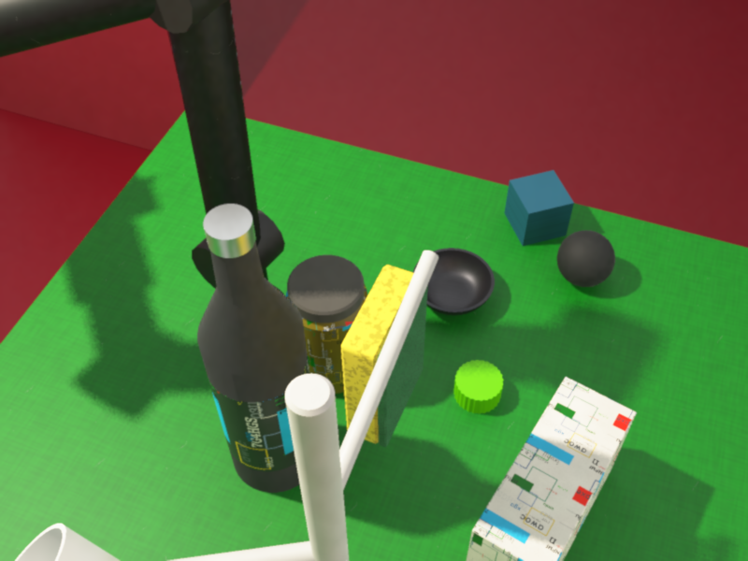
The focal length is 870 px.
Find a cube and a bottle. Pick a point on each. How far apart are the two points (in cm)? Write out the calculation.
Cube: pixel (538, 208), depth ≈ 88.0 cm
Bottle: pixel (251, 353), depth ≈ 59.0 cm
Offset in the image plane ≈ 27.9 cm
Depth offset = 88.0 - 59.0 = 29.0 cm
Distance = √(offset in the image plane² + depth offset²) = √(27.9² + 29.0²) = 40.2 cm
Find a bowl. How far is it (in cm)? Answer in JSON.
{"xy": [459, 282], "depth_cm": 87.9}
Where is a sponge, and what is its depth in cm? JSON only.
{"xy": [369, 350], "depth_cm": 50.4}
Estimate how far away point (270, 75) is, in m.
2.37
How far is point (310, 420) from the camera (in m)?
0.36
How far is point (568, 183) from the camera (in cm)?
209.6
